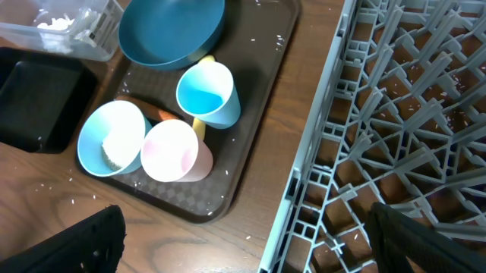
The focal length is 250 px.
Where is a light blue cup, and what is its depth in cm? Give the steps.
Pixel: (118, 116)
Edge pixels: (103, 176), (123, 100)
Apparent size = sqrt((123 - 103)^2 + (176 - 100)^2) = 79 px
Real size: about 11.9 cm
Distance = focal length * real size / apparent size = 250 * 11.9 / 79 = 37.7 cm
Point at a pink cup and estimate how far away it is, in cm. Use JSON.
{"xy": [176, 155], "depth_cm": 36.1}
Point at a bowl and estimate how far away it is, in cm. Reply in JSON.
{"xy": [169, 32], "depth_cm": 46.7}
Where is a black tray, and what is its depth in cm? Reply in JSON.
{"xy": [248, 50], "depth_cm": 41.3}
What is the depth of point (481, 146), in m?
0.280
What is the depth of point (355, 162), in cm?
31.0
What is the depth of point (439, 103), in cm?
23.0
